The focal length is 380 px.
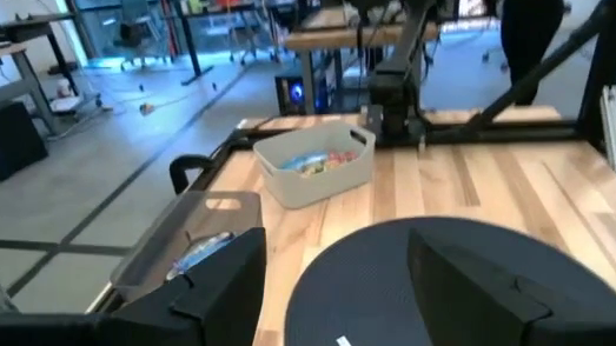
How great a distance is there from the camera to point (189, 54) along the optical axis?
4756 millimetres

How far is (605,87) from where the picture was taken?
26.79 inches

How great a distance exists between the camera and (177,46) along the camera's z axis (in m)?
4.697

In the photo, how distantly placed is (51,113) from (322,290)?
3.894 metres

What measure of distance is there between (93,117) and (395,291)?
13.368 feet

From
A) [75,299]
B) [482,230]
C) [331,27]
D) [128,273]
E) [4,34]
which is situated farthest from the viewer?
[4,34]

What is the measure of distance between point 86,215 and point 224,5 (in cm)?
273.7

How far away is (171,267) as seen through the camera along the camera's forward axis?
0.518 metres

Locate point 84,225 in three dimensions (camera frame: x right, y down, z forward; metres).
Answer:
(-1.303, 0.306, 2.188)

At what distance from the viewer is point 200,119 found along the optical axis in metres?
3.386

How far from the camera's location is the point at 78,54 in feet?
15.466

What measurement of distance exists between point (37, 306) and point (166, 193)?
3.013ft

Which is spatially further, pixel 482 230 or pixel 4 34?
pixel 4 34

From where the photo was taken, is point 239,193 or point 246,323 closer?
point 246,323

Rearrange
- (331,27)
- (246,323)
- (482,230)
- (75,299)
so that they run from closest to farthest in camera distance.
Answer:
(246,323) → (482,230) → (75,299) → (331,27)

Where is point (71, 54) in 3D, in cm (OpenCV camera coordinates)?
(-287.3, -143.5, 458.3)

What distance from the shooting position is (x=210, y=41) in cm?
458.0

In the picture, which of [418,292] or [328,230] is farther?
[328,230]

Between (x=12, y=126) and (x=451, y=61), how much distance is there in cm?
397.6

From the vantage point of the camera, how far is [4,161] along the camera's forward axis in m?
2.831

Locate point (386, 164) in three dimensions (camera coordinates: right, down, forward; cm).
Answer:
(15.4, -1.7, 75.0)

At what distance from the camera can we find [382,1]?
20.74 inches

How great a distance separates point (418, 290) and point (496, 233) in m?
0.507
